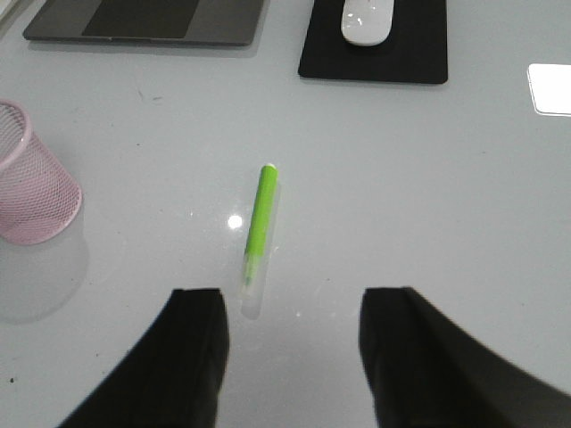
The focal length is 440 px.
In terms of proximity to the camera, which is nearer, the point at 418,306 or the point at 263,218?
the point at 418,306

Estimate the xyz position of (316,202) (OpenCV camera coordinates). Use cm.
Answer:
(3.1, -0.1, 40.6)

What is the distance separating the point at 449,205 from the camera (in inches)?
15.46

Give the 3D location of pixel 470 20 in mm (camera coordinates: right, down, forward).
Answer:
(225, -219, 531)

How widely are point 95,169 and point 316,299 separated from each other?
262 mm

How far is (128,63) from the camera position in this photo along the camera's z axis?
1.768 ft

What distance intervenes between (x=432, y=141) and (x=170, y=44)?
0.339 metres

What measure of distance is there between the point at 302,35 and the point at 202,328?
0.508 metres

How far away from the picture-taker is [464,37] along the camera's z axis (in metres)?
0.517

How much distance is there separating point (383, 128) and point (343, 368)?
241mm

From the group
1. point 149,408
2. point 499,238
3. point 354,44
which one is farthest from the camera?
point 354,44

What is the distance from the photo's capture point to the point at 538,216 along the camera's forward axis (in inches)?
14.94

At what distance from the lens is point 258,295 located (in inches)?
14.19

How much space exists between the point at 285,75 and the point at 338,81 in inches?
2.40

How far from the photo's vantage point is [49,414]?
32.4cm

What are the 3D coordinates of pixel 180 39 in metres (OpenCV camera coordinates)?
(-0.125, -0.202, 0.543)

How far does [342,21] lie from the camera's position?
0.548m

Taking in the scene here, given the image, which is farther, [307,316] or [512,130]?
[512,130]

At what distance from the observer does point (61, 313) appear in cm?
36.6

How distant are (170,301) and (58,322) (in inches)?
12.15

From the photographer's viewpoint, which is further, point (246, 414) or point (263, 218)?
point (263, 218)

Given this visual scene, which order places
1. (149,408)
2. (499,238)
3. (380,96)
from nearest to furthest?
(149,408) < (499,238) < (380,96)

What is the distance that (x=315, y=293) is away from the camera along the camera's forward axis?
0.357 m
